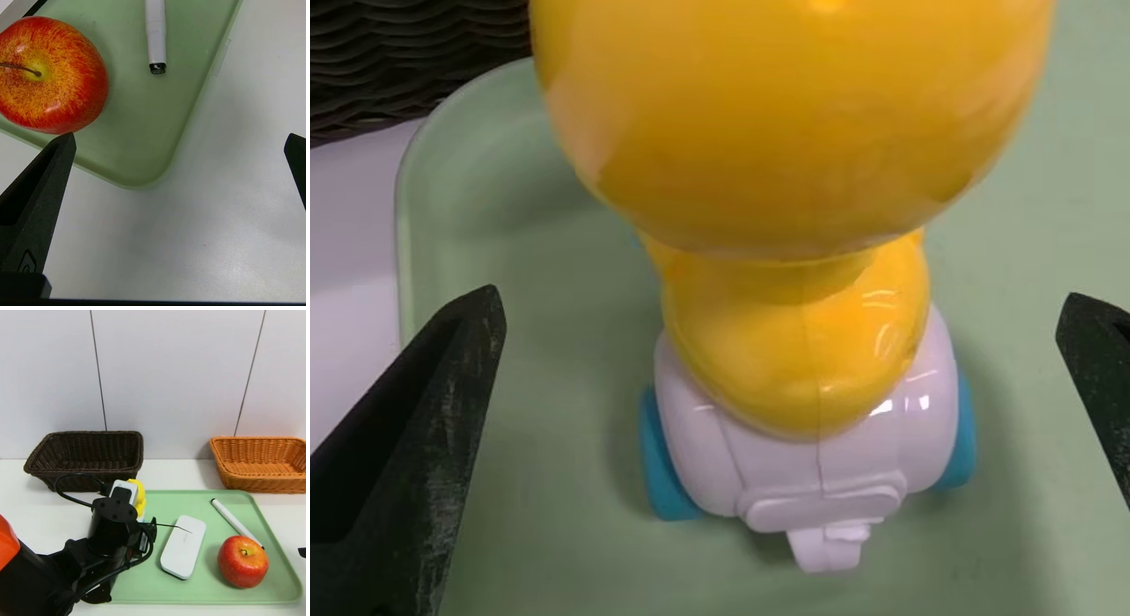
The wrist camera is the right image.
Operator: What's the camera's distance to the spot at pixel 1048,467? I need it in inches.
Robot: 5.5 in
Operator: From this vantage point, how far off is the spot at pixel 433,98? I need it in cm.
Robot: 19.8 cm
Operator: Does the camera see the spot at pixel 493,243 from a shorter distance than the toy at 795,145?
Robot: No
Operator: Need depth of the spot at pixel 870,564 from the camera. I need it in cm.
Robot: 13.5 cm
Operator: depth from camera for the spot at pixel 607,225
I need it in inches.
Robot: 7.0 in
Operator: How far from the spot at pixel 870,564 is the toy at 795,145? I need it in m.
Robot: 0.098 m
